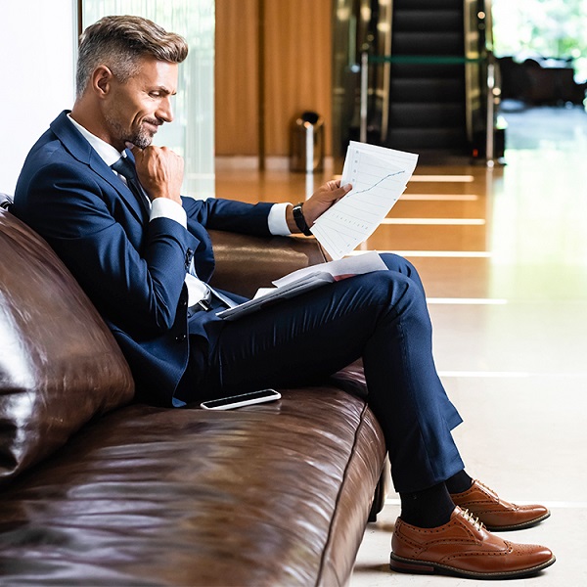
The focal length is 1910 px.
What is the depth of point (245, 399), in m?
4.258
